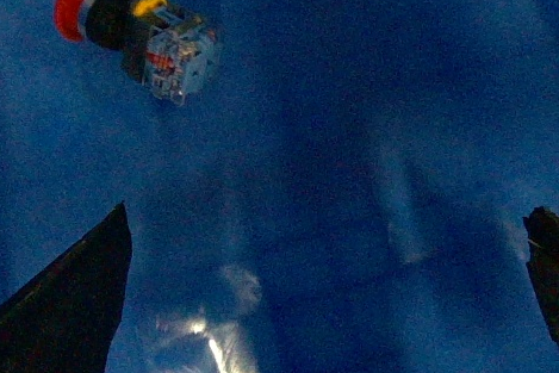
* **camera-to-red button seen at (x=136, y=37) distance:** 7.6 inches
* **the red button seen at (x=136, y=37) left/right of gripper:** left
